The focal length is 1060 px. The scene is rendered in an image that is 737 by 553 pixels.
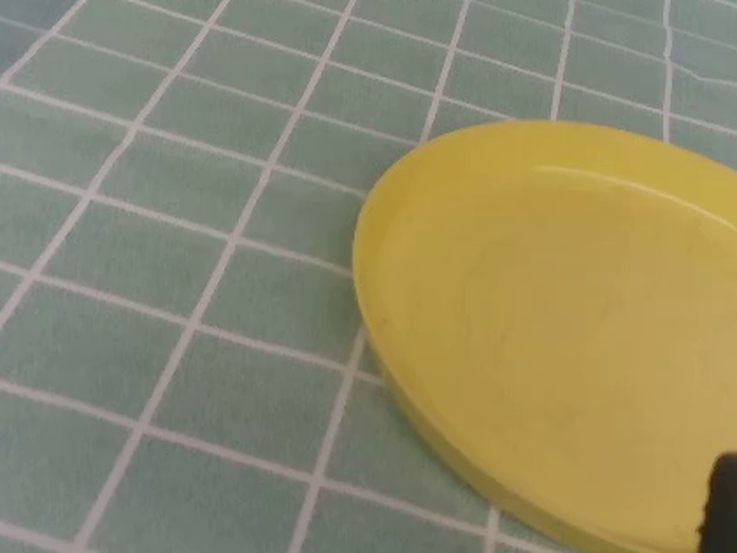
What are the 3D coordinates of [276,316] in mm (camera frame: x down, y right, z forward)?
(13, -30, 351)

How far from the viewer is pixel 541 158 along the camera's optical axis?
446 mm

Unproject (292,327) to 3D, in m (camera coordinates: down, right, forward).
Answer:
(0.017, -0.025, 0.348)

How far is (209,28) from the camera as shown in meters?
0.482

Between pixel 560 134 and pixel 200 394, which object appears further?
pixel 560 134

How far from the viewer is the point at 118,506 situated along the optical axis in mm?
290

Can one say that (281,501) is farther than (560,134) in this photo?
No

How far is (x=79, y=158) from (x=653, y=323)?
220mm

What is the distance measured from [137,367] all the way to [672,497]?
0.556ft

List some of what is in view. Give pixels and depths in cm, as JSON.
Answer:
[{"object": "yellow plate", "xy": [636, 330], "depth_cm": 38.1}]

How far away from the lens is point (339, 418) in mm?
322

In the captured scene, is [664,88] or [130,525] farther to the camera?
[664,88]

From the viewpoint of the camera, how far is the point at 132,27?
18.67 inches

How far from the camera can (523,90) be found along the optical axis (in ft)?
1.587

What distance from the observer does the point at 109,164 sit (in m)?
0.398

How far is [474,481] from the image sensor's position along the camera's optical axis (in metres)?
0.315

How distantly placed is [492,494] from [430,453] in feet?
0.078
